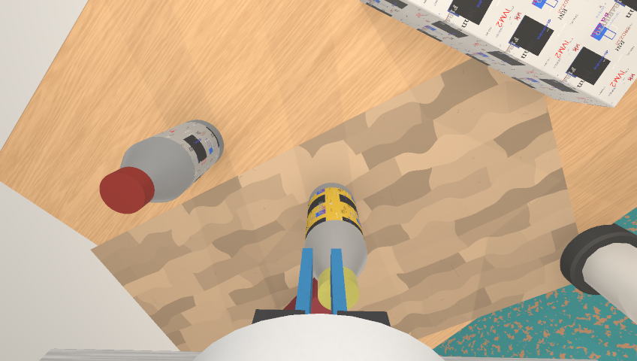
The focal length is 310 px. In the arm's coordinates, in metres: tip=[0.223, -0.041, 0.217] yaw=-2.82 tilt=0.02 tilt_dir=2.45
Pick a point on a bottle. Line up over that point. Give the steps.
Bottle: at (335, 232)
Going straight down, the gripper lands at: (321, 138)
Gap right in the image ≈ 0.012 m
Gap up in the image ≈ -0.052 m
Image right, in the arm's axes = (cos(yaw), sin(yaw)) = (cos(-2.82), sin(-2.82)) = (-0.949, -0.316)
Image up, in the arm's axes = (-sin(yaw), cos(yaw)) = (0.316, -0.949)
Move = gap right · image right + gap up · image up = 0.012 · (-0.949, -0.316) + (-0.052) · (0.316, -0.949) = (-0.028, 0.046) m
New position = tip + move = (0.223, -0.041) + (-0.028, 0.046) = (0.195, 0.005) m
Length of the move = √((-0.028)² + 0.046²) = 0.054 m
Lined up to begin with (within 0.02 m)? 0.054 ≥ 0.02, so no
